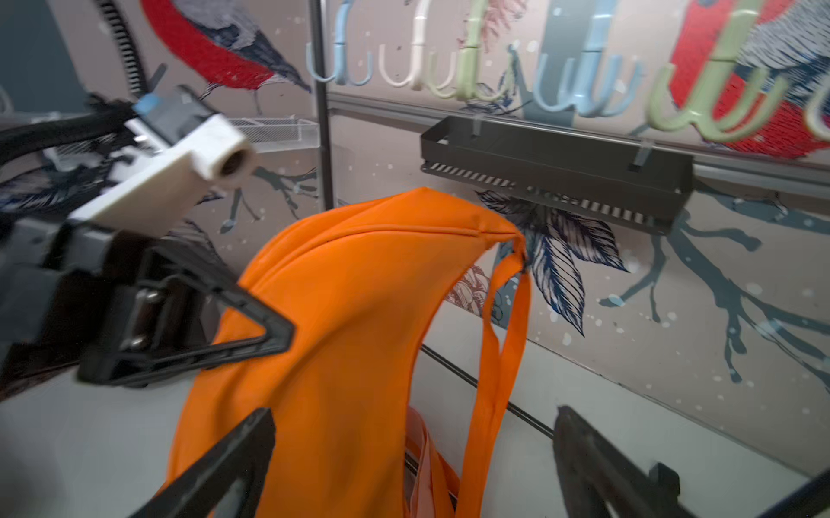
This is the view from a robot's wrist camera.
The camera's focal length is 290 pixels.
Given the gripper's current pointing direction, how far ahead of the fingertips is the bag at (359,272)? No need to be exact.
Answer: ~8 cm
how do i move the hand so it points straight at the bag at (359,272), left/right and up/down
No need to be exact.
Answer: left 3 cm, up 1 cm
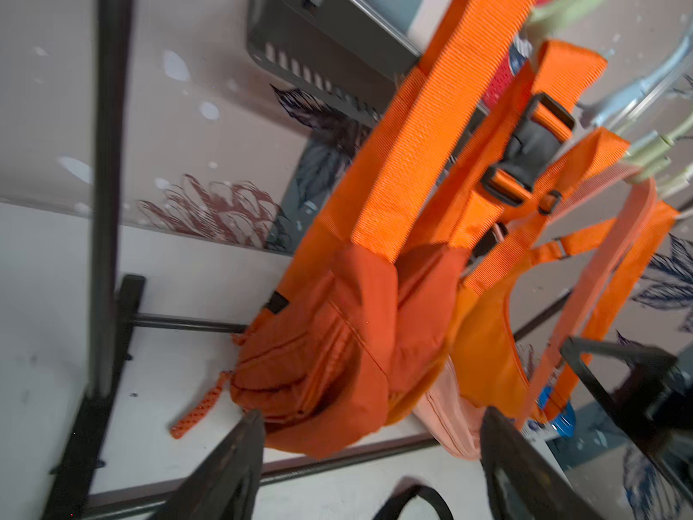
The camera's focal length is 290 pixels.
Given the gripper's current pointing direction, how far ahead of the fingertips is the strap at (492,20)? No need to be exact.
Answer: ~13 cm
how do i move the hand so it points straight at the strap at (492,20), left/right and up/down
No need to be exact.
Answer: right 7 cm, up 12 cm
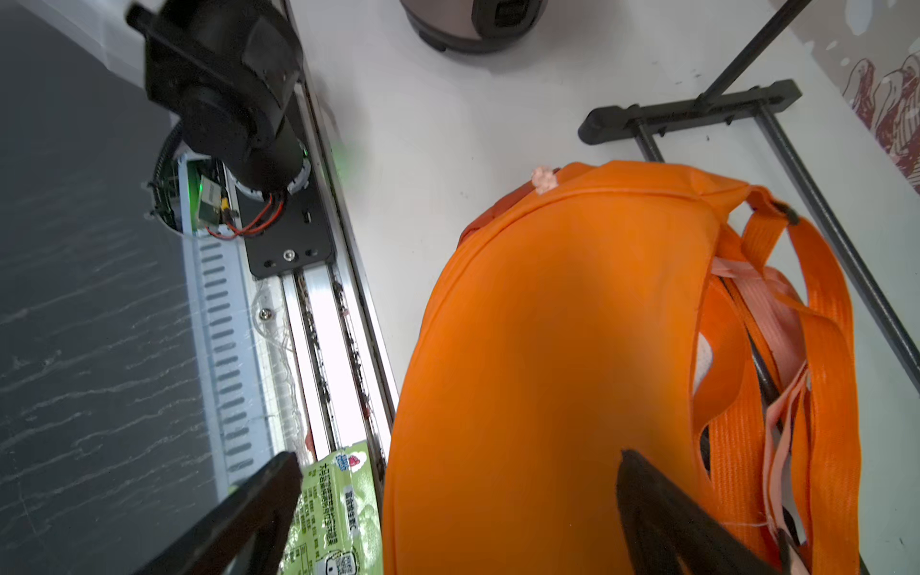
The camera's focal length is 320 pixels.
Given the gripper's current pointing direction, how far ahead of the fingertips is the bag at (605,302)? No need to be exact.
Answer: ~11 cm
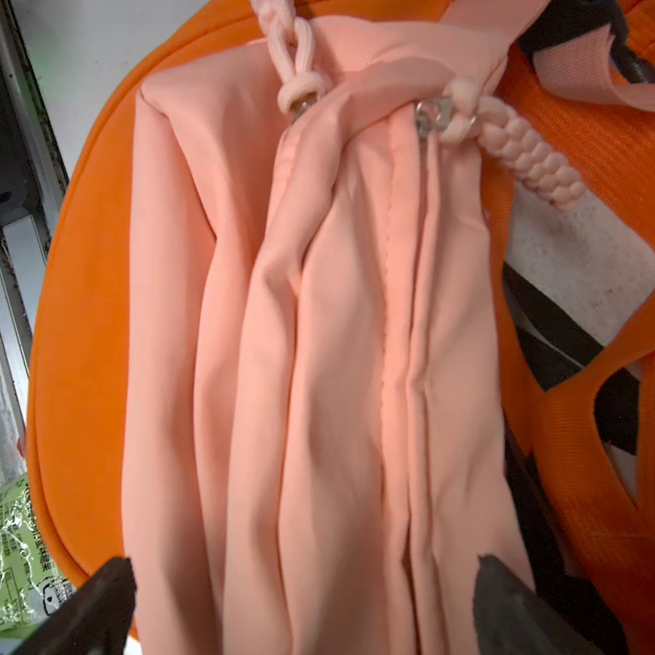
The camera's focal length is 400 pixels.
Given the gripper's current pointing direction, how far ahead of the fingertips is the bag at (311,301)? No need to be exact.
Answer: ~4 cm
